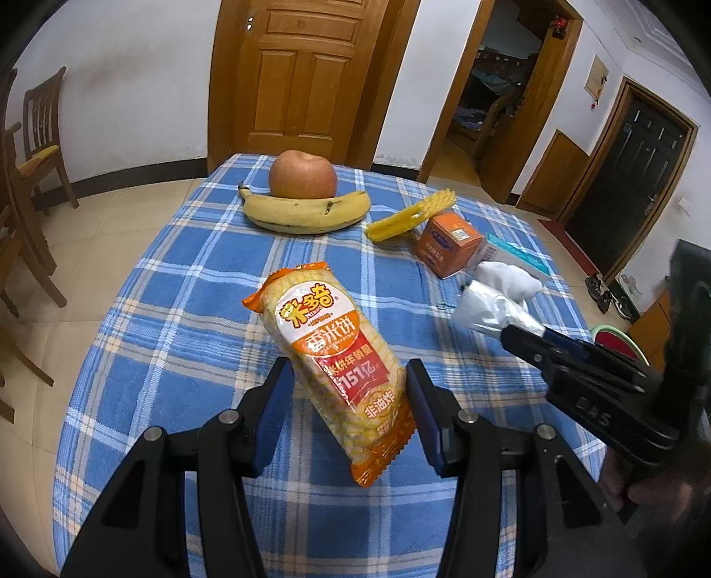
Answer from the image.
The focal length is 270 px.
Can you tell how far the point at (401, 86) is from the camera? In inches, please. Looks like 46.8 inches.
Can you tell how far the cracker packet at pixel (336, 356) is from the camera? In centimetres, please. Around 10.7 centimetres.
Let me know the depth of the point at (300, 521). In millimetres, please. Depth: 111 millimetres.
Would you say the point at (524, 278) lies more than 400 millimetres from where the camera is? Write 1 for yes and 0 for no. 0
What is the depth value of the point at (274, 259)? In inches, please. 9.3 inches.
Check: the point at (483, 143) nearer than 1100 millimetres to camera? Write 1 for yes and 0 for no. 0
